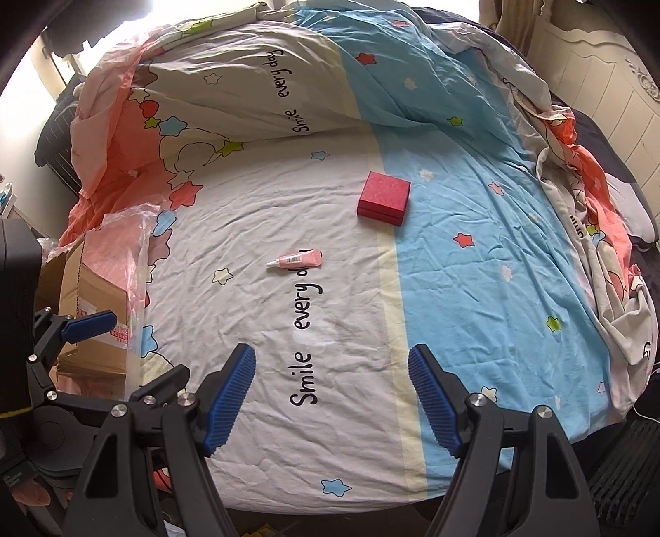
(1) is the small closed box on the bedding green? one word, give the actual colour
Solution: Red
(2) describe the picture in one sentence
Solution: A gripper with blue-padded fingers is over a bed with star-patterned white and blue bedding, where a small red box and a small reddish tube are lying, with an open cardboard box at the left.
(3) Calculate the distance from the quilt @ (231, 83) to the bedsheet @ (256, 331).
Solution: roughly 45.1 centimeters
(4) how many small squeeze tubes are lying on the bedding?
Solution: Just one
